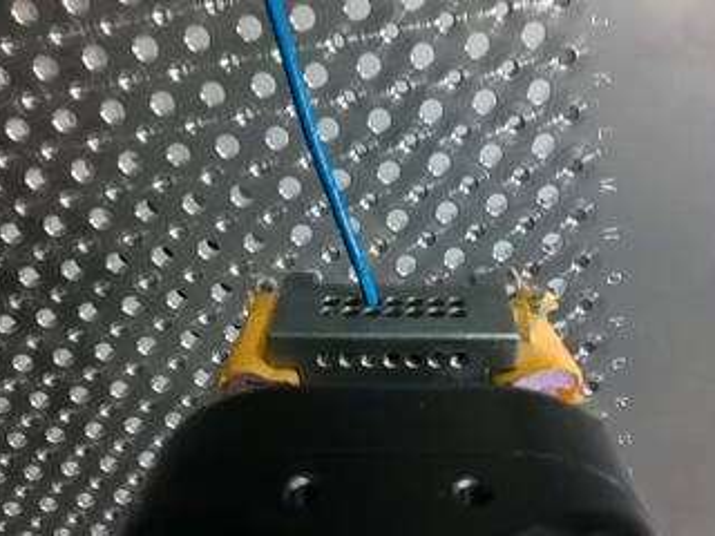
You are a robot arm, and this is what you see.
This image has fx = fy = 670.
the black connector seen at (389, 349) camera depth (cm): 12
the spot at (253, 161) vs the spot at (318, 407) nearer: spot at (318, 407)
the spot at (300, 429) observed depth (cm): 8
point-to-point distance the black connector seen at (389, 349)–the spot at (41, 327) (cm): 24
